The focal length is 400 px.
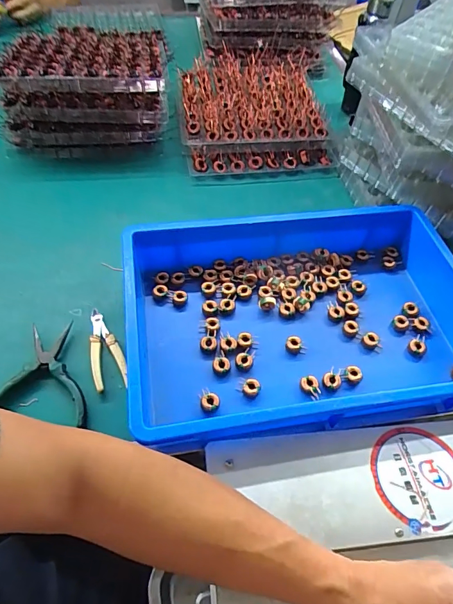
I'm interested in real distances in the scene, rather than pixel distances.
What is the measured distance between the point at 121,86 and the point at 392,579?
0.72 metres

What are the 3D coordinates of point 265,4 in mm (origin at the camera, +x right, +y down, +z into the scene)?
(79, -606, 813)

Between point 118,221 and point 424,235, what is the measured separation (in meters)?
0.48

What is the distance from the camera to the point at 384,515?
1.285 ft

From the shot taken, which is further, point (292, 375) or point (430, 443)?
point (292, 375)

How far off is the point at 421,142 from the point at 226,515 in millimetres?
551

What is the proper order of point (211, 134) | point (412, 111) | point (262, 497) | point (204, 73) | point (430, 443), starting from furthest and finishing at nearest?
point (204, 73) → point (211, 134) → point (412, 111) → point (430, 443) → point (262, 497)

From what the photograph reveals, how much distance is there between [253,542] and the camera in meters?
0.33

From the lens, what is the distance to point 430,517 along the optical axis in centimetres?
39.4

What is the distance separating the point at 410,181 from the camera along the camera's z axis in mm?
639

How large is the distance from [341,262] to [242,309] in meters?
0.17

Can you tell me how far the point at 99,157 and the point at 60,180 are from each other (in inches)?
3.21

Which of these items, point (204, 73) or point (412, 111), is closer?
point (412, 111)

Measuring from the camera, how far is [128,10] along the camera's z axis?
1055 mm

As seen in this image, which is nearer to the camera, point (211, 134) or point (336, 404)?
point (336, 404)

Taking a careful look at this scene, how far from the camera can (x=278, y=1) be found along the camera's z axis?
0.84 meters

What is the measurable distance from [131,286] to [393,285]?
1.256 ft

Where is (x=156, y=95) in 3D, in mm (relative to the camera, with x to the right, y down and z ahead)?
(-116, -342, 662)

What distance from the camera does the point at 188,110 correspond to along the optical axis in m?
0.76

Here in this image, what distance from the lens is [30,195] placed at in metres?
0.69

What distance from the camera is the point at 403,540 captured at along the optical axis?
0.38m

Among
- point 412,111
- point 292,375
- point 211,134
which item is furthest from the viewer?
point 211,134

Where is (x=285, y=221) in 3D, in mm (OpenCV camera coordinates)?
(84, -114, 571)
